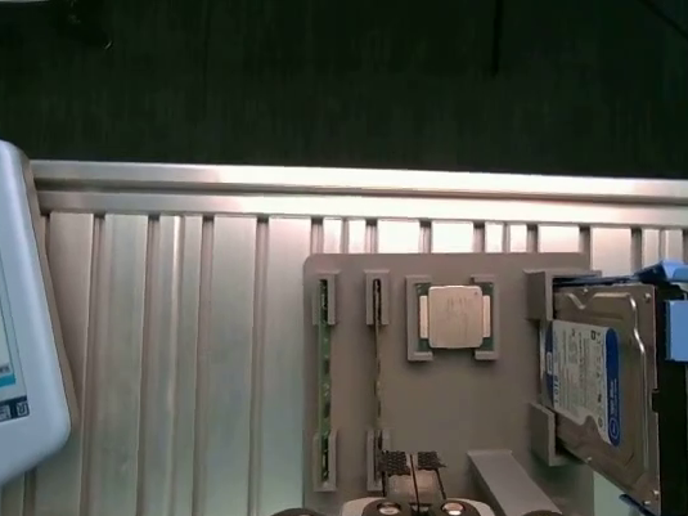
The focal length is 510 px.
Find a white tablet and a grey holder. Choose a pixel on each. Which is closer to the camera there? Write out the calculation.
White tablet: pixel (8, 330), depth ≈ 32.3 cm
Grey holder: pixel (484, 407), depth ≈ 36.1 cm
Comparison: 32.3 < 36.1
Closer to the camera: white tablet
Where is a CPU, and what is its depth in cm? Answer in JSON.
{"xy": [454, 315], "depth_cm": 35.0}
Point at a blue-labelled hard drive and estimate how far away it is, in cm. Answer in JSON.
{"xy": [599, 387], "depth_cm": 26.6}
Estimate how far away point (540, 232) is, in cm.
37.7
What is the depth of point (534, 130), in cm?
123.6
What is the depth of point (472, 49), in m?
1.25
